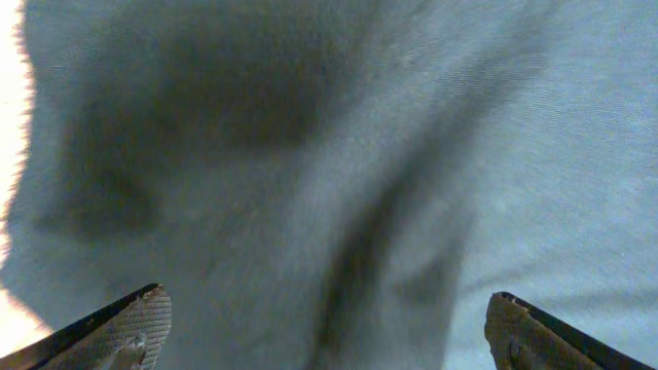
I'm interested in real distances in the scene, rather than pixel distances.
- pixel (508,257) distance from pixel (576,331): 8.1cm
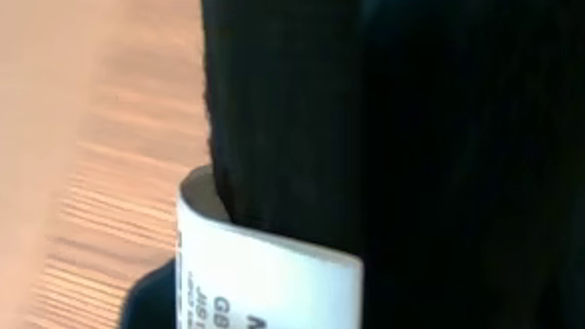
- pixel (116,166) distance from pixel (52,240): 5.6cm
